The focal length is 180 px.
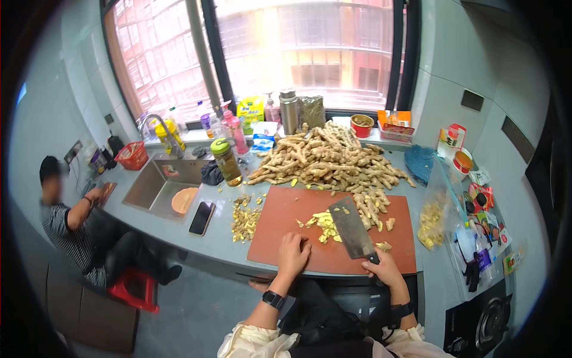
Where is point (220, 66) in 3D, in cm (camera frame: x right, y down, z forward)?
(-33.6, -55.1, 76.7)

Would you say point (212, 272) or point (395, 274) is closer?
point (395, 274)

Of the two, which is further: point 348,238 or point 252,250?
point 252,250

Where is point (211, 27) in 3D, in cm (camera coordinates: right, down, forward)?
(-35.8, -69.3, 59.6)

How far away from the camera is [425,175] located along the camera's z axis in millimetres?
652

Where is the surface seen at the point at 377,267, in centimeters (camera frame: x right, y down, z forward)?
(24.0, 24.6, 39.6)

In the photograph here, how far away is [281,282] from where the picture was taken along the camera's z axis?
1.358 ft

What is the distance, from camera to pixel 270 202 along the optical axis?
657 mm

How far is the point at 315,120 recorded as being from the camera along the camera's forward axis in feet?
2.811

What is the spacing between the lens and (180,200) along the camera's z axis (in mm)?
943

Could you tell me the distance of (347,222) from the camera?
47.9 cm

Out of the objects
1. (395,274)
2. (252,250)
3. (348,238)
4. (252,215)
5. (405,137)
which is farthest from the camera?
(405,137)

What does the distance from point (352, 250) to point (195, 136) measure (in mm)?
1044

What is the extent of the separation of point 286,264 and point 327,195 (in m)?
0.298

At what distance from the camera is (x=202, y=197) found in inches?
28.01

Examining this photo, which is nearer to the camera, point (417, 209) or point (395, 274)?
point (395, 274)

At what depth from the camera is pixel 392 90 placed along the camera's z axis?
720 millimetres

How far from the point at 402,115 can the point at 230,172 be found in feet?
2.871

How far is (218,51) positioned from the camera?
70.6 cm

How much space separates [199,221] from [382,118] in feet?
3.150

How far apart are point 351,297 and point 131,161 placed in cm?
162.6

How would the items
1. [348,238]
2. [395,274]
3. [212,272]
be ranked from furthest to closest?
[212,272] > [348,238] > [395,274]

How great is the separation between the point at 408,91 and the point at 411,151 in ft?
1.017
